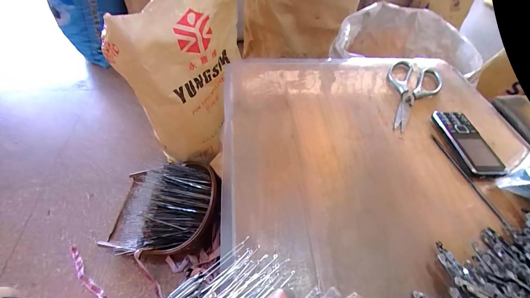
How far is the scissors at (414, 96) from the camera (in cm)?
45.4
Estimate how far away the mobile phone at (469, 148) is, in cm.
37.9
